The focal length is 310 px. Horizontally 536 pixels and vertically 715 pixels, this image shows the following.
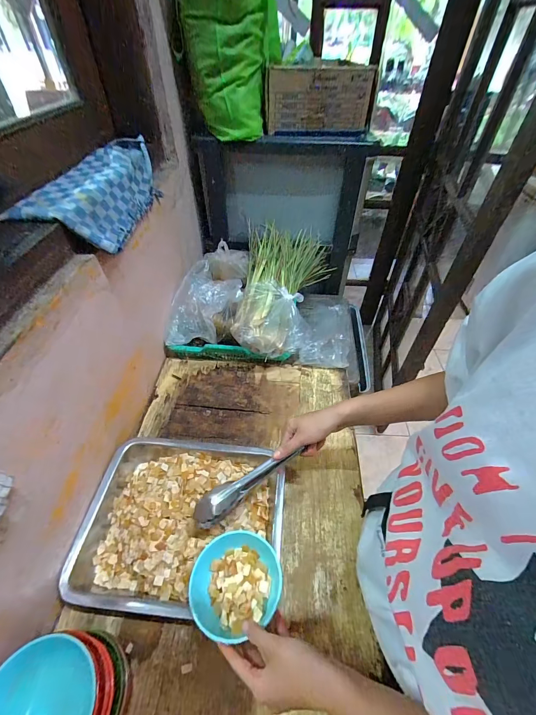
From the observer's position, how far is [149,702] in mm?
376

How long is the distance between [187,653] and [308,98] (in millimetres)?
1123

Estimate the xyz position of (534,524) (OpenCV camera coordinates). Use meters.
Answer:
(0.155, 0.097, 0.181)

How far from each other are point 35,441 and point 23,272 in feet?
0.679

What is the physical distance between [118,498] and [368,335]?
1.874 m

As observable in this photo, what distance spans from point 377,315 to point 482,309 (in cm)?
192.1

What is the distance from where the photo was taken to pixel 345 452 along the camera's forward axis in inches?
23.58

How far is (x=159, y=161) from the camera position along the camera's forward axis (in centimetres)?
73.4

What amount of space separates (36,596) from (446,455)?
510mm

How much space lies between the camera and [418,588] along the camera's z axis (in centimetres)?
24.6

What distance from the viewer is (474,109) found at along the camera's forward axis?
1176mm

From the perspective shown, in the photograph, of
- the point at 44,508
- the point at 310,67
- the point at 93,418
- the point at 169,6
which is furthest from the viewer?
the point at 310,67

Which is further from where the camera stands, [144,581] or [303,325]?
[303,325]

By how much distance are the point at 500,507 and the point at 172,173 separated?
883 mm

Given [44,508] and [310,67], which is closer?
[44,508]

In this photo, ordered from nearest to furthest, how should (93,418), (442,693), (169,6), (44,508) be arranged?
(442,693)
(44,508)
(93,418)
(169,6)

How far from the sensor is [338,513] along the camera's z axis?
525 millimetres

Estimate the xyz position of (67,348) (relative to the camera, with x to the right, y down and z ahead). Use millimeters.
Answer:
(-272, -12, 421)

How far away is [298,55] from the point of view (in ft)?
2.460

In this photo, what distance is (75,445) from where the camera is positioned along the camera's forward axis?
447 mm

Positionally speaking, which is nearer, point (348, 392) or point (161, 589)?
point (161, 589)

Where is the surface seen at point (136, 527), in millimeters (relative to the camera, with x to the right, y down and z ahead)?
(-195, 252, 460)

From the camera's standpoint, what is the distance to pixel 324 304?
3.372ft
